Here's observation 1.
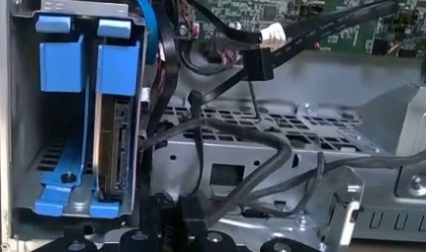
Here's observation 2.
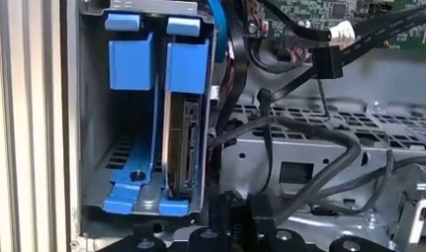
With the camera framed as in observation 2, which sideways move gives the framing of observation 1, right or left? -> Right.
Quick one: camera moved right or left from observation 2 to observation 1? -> Right.
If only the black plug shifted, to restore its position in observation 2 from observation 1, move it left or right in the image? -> Right.
